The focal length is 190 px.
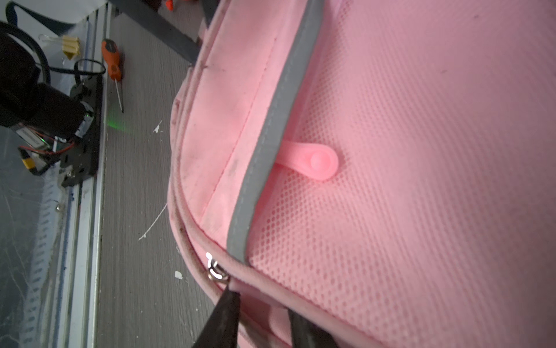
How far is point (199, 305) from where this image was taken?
0.195 metres

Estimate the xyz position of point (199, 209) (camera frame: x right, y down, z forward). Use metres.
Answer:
(-0.030, 0.014, 0.084)

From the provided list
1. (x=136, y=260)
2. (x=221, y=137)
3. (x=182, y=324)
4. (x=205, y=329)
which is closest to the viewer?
(x=205, y=329)

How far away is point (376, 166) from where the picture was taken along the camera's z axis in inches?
2.55

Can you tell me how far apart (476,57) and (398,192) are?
5.3 centimetres

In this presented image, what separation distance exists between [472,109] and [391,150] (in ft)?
0.090

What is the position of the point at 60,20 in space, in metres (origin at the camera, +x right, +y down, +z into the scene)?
(-0.499, -0.347, 0.468)

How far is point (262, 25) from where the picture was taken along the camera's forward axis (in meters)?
0.095

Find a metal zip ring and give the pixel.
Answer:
(215, 271)

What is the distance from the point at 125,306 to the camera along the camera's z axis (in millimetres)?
222

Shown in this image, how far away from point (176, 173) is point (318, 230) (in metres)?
0.069

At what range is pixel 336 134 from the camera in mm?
72

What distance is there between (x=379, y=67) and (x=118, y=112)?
39.4 centimetres

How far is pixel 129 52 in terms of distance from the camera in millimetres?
367

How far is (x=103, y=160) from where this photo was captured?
306 mm

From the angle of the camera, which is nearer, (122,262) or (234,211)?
(234,211)

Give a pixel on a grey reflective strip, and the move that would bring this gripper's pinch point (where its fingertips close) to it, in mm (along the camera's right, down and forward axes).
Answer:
(271, 135), offset (2, -64, -24)

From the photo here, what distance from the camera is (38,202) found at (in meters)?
0.331

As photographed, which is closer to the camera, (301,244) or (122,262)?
(301,244)
